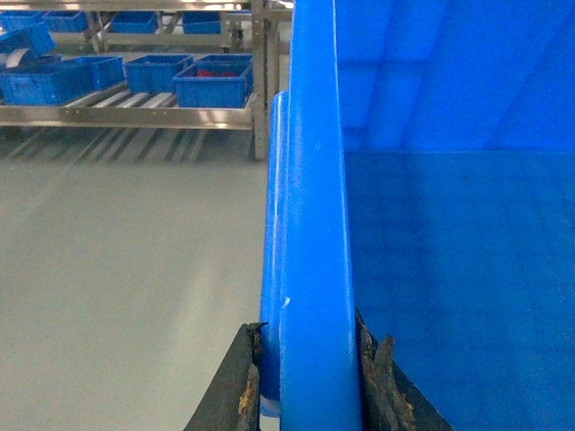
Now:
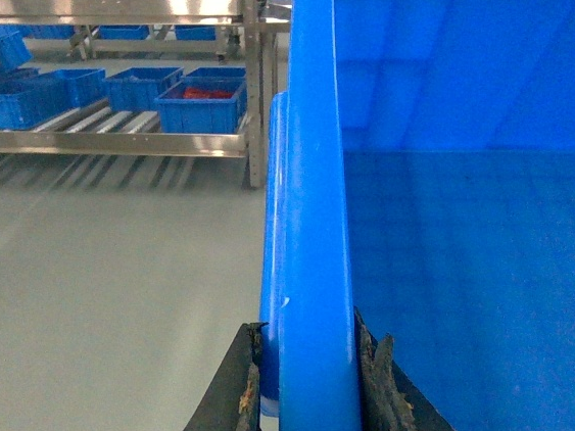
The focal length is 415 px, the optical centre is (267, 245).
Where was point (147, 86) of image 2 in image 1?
[163, 69]
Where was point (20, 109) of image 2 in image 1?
[53, 88]
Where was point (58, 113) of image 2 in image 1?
[84, 93]
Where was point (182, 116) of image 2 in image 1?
[196, 93]
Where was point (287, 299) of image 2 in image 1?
moved
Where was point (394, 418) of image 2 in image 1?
on the gripper
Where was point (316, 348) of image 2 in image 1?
moved
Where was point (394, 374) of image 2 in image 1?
on the gripper
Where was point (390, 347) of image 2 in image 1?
on the gripper
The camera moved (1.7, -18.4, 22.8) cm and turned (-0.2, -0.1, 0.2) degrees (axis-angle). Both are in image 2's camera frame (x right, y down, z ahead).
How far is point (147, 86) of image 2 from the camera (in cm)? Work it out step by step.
In image 1: (163, 69)
Lens distortion: small
With the camera's turn undone = (163, 69) rotated by (0.2, 0.1, -0.2) degrees = (163, 68)
Shift in y = 68 - 86 = -18 px
Pixels from centre = 68 - 245 = -177 px
Depth = (focal length · move down - pixels from centre · move ahead) / shift = (415 · (-18.4) - (-177) · 22.8) / (-18) = (-7636 - (-4035.6)) / (-18) = -3600.4 / (-18) = 200.0 cm
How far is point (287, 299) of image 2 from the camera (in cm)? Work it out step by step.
In image 1: it moved, so can't triangulate
Depth by eye ≈ 8.9 cm
